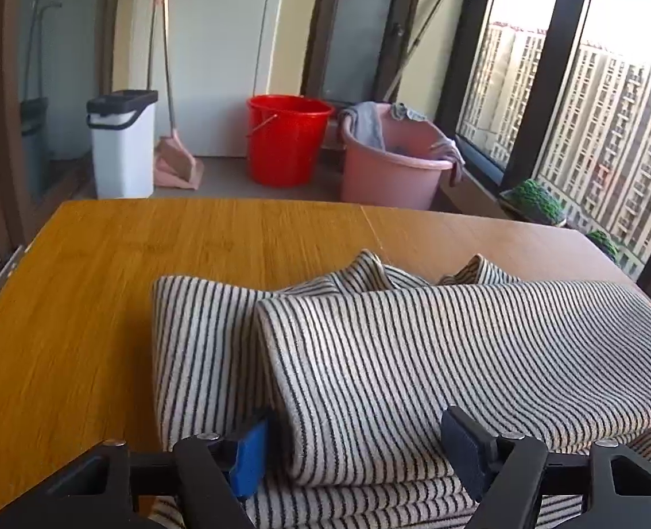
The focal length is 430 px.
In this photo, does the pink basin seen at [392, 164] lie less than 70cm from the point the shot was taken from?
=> no
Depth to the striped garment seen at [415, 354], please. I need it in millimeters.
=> 163mm
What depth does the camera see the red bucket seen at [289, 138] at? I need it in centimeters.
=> 154.4cm
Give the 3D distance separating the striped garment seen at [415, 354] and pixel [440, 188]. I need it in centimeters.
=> 162.3cm
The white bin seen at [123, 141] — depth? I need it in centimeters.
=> 121.9cm
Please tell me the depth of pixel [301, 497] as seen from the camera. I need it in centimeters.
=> 12.7cm
